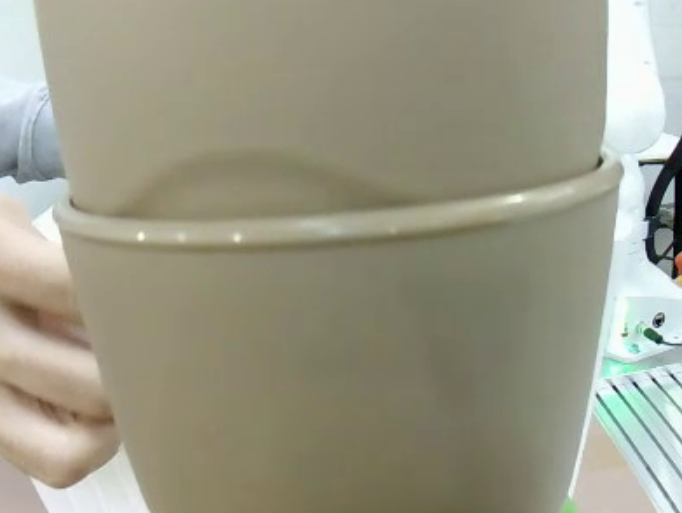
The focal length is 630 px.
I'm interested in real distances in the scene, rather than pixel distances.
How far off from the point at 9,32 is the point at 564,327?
2.856 m

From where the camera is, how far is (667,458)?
620mm

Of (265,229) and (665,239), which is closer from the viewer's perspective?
(265,229)

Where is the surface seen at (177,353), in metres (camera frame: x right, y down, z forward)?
(-0.017, 0.010, 0.065)

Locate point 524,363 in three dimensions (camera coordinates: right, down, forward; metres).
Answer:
(0.020, 0.012, 0.067)

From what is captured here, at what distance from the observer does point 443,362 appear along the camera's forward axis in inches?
2.50

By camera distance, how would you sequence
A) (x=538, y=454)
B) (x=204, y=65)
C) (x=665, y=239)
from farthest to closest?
1. (x=665, y=239)
2. (x=538, y=454)
3. (x=204, y=65)

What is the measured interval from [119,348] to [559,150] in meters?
0.053

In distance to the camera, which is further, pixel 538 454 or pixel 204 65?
pixel 538 454

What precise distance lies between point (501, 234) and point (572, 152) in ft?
0.045

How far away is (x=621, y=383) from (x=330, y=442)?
32.11 inches

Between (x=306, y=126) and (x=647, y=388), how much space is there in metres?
0.828

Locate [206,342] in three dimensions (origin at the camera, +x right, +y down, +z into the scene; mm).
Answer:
(-14, 9, 63)

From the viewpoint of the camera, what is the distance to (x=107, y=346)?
7.1 cm

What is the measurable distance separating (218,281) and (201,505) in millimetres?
32

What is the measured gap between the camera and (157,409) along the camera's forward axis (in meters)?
0.070

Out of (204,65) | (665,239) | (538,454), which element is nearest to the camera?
(204,65)

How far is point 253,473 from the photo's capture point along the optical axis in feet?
0.225

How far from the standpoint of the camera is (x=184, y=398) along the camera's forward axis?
0.067m

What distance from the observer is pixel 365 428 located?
65 millimetres

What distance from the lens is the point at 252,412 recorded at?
0.065 meters

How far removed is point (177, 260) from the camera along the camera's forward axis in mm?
60
